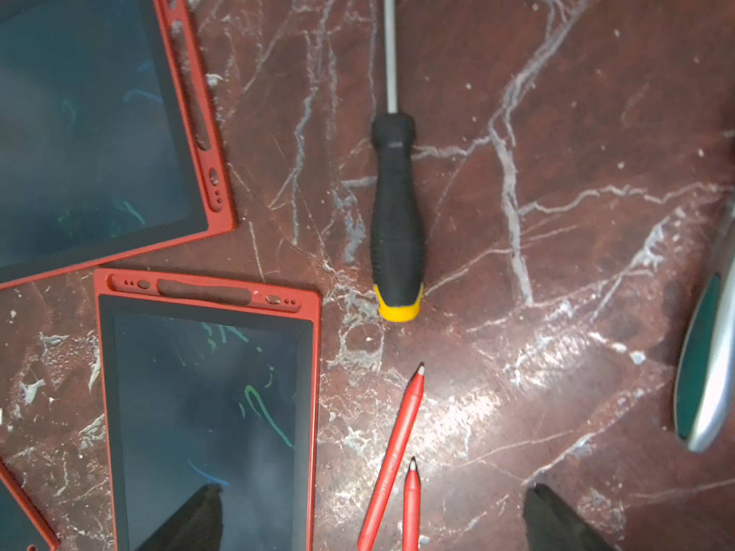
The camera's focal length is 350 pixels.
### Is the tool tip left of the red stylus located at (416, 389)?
yes

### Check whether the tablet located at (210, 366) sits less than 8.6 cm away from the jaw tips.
no

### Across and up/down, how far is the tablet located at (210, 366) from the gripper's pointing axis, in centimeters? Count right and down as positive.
[-9.8, 3.6]

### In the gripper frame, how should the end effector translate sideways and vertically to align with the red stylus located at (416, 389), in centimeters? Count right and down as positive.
[2.3, 3.5]

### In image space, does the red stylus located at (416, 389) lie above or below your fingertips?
above

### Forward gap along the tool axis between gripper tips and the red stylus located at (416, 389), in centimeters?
8.7

